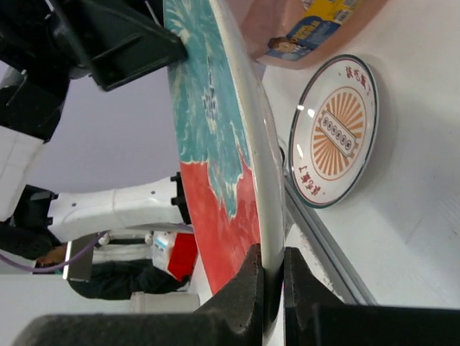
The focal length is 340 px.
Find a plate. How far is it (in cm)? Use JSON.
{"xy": [333, 135], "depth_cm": 45.8}
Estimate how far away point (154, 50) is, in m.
0.23
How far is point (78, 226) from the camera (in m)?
0.51
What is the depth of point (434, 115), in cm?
31.5
